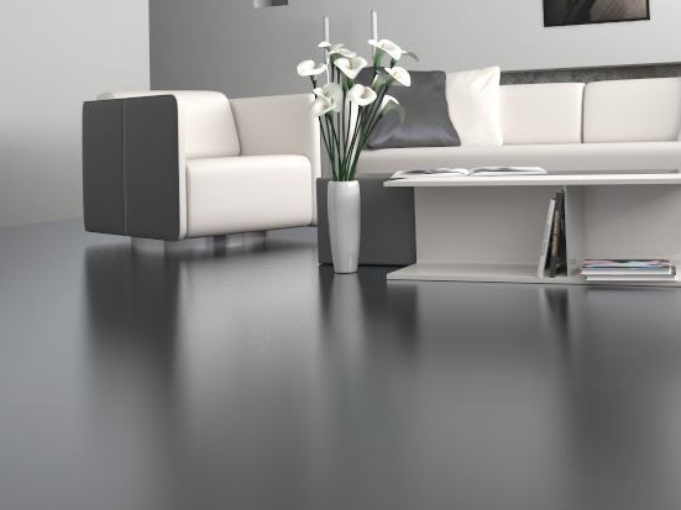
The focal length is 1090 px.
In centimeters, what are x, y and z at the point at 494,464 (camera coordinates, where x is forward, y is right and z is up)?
(165, 22, -30)

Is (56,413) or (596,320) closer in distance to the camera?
(56,413)

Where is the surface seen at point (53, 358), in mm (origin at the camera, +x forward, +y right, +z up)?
(2540, -639, -224)

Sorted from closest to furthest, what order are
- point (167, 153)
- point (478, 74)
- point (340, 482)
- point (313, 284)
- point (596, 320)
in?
point (340, 482) < point (596, 320) < point (313, 284) < point (167, 153) < point (478, 74)

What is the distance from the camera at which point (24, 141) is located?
250 inches

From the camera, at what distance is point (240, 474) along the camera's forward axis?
5.44 ft

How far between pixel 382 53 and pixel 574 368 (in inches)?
67.2

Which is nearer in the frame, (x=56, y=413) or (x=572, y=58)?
(x=56, y=413)

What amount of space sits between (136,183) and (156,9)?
458 cm

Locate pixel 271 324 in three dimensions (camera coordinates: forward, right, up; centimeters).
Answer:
(287, -18, -17)

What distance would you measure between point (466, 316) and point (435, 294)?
39 centimetres

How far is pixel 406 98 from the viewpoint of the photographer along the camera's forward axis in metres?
5.72

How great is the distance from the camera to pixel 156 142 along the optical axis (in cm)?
464

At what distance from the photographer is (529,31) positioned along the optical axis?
24.9ft

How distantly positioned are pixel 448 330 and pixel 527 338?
0.22 metres

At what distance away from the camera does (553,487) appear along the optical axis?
155cm

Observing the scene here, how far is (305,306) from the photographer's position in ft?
10.2

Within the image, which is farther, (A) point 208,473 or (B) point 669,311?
(B) point 669,311

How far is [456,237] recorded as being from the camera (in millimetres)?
3781

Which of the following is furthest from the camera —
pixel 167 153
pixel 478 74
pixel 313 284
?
pixel 478 74

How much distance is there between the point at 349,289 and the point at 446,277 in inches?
12.9

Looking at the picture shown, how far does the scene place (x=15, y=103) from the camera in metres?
6.27

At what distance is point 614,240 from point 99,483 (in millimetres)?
2304
